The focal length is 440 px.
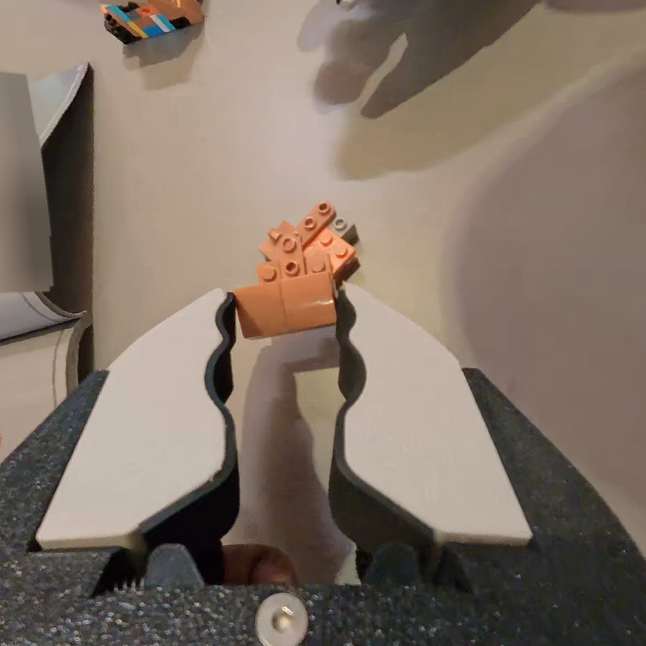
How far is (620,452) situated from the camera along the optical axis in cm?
14.4

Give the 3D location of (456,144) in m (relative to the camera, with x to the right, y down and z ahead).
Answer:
(0.052, -0.073, 0.183)

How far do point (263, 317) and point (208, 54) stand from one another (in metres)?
0.165

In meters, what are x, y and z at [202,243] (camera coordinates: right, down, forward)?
(-0.056, -0.037, 0.193)

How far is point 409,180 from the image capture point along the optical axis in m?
0.183

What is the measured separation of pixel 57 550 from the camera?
0.058 meters

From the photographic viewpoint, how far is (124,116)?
22.3cm

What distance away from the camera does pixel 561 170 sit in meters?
0.172

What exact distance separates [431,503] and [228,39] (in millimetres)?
244

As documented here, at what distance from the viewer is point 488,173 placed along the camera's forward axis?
17.7cm

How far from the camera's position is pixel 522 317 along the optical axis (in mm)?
160

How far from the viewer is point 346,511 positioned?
7.4 centimetres

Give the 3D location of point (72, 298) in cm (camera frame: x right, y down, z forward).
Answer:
(-12.1, -1.2, 19.8)

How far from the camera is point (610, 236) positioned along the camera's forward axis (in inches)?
6.39

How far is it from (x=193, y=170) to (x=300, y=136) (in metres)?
0.053
